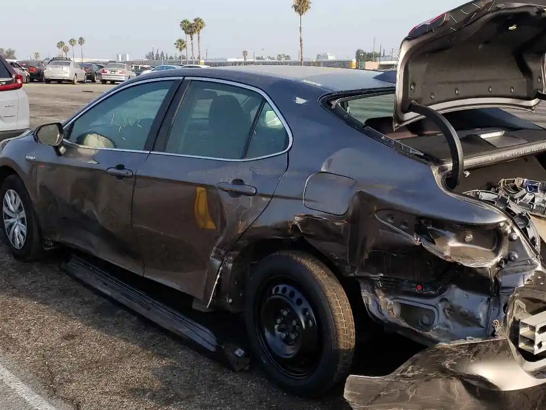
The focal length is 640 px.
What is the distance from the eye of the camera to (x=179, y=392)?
3.45m

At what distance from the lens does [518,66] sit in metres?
3.85

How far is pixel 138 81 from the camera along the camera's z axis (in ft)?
14.8

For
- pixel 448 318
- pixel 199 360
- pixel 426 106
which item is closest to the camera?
pixel 448 318

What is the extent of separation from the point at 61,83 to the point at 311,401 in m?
42.1

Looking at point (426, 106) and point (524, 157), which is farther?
point (524, 157)

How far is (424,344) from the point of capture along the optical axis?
2813mm

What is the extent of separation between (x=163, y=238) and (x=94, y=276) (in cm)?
120

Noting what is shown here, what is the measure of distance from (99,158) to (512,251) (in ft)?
9.68

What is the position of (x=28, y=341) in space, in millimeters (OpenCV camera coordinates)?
(-1496, 837, 4099)

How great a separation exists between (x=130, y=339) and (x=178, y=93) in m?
1.57

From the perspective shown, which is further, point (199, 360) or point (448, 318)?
point (199, 360)

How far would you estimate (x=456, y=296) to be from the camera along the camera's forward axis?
2699 millimetres

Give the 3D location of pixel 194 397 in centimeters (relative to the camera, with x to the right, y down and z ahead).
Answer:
(-40, 100, 340)

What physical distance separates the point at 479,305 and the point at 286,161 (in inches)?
48.5

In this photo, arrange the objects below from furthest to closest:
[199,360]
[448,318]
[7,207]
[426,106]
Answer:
1. [7,207]
2. [199,360]
3. [426,106]
4. [448,318]

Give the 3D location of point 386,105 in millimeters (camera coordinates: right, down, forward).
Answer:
(639, -556, 3564)

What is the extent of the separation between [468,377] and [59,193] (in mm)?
3442

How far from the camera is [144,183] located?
4073mm

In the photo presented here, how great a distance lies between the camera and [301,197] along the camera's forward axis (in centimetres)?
318

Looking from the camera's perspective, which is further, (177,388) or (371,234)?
(177,388)

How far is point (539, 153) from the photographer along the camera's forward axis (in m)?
3.87

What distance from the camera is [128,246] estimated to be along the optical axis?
429 cm
